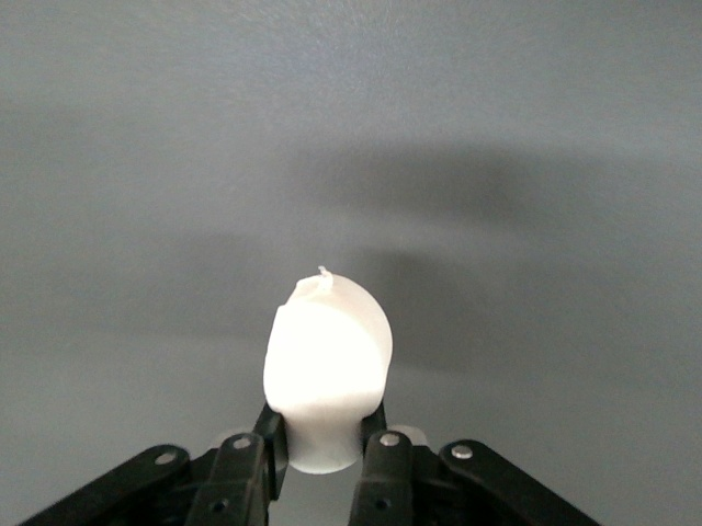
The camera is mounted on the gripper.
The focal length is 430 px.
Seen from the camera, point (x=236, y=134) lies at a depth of 208 mm.
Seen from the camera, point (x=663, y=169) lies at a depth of 200 mm.
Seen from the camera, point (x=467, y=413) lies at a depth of 262 mm.
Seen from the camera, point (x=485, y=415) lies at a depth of 262 mm.
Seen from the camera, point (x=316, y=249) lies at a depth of 227 mm.
